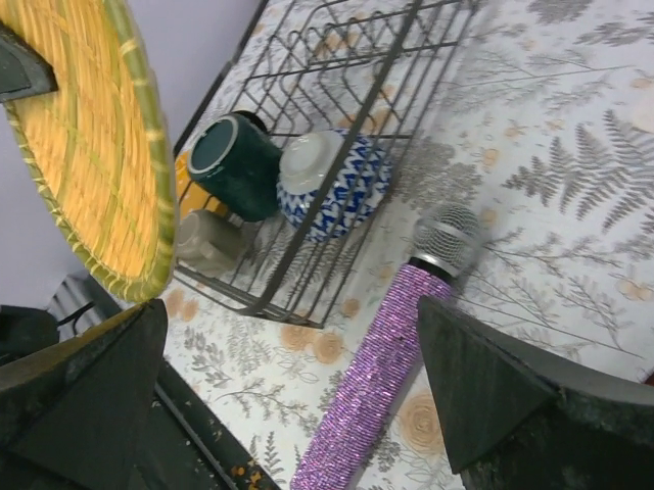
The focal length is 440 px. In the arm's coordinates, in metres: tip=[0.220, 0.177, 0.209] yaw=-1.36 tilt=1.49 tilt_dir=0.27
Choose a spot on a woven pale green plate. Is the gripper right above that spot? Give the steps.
Woven pale green plate: at (89, 130)
Spot straight below the gripper: (491, 418)
Gap right in the picture ≈ -0.081 m
Gap up in the picture ≈ 0.096 m
Picture right, in the arm's axes = (cos(yaw), sin(yaw)) = (cos(-1.36), sin(-1.36)) = (0.209, -0.978)
Picture up, in the arm's axes = (-sin(yaw), cos(yaw)) = (0.978, 0.209)
Move = gap right × picture right + gap up × picture up = -0.081 × (0.209, -0.978) + 0.096 × (0.978, 0.209) = (0.077, 0.099) m
New position = tip + move = (0.220, 0.177) + (0.077, 0.099) = (0.297, 0.276) m
Distance to move = √(0.077² + 0.099²) = 0.125 m
Lined up (within 0.02 m)? 0.125 ≥ 0.02, so no
